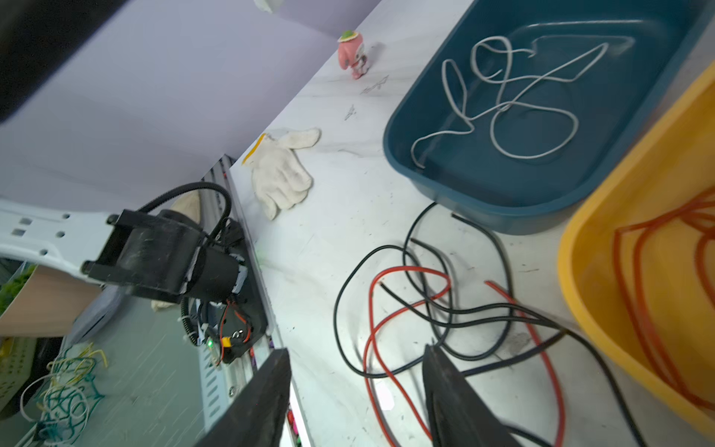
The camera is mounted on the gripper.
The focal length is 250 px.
Does aligning the hand with the knit glove at (282, 170) involve moving right? -> Nope
Would moving the gripper 130 millimetres in its pointing direction leave it still before the knit glove at (282, 170)? -> Yep
